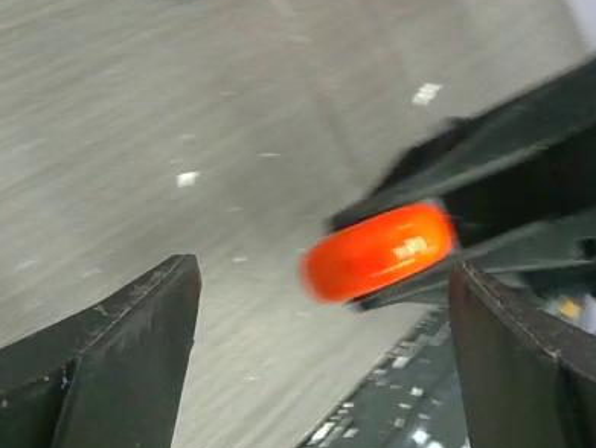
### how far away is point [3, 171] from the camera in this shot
Close to 0.326 m.

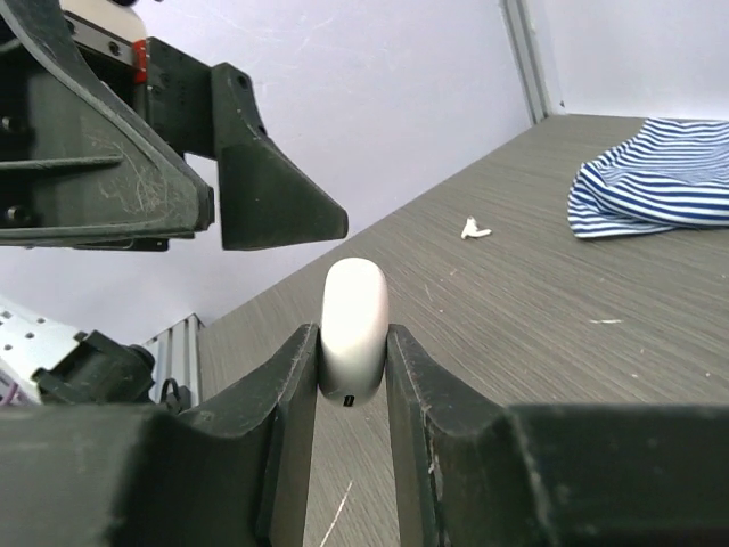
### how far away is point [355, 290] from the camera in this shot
Close to 0.134 m.

